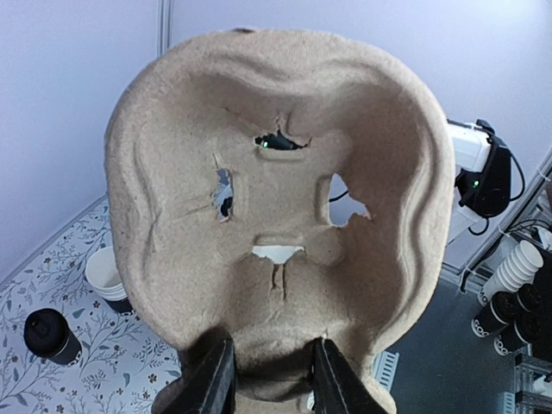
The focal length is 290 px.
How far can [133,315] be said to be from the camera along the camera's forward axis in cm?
51.8

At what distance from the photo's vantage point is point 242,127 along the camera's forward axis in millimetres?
100

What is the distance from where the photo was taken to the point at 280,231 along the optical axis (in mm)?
121

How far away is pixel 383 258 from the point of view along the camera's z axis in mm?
92

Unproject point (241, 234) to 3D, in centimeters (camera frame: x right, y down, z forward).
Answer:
(-1.3, 1.3, 12.0)

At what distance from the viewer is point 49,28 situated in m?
0.399

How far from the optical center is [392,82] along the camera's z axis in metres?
0.072

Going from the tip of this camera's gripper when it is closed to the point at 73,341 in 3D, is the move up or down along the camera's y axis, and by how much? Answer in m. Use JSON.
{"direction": "down", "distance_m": 0.190}

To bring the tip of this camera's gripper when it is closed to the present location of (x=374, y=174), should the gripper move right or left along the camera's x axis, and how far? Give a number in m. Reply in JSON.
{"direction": "right", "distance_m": 0.035}

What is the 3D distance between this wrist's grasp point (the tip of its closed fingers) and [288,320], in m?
0.013

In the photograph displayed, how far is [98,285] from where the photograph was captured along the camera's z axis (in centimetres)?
42.3

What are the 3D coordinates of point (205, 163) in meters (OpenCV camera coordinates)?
(-0.024, -0.014, 0.103)

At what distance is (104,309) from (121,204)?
0.572 metres

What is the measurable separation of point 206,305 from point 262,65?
81 mm

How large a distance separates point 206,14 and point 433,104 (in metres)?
0.758

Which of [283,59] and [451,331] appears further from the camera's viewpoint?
[451,331]

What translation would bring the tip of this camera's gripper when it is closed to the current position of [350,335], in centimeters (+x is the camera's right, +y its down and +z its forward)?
(2.8, -0.3, 0.4)

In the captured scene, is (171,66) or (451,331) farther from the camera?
(451,331)

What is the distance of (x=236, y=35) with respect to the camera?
0.069m

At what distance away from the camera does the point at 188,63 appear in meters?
0.071

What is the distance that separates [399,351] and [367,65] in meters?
0.642

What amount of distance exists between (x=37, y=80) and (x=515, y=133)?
1.020 metres

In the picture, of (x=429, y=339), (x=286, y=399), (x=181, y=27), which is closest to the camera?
(x=286, y=399)

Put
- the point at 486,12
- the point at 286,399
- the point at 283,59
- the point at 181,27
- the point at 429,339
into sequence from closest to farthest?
the point at 283,59 < the point at 286,399 < the point at 486,12 < the point at 429,339 < the point at 181,27

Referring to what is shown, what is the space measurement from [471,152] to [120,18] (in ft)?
2.541

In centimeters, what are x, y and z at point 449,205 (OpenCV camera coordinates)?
(5.4, 0.1, 7.9)

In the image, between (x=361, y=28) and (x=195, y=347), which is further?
(x=361, y=28)
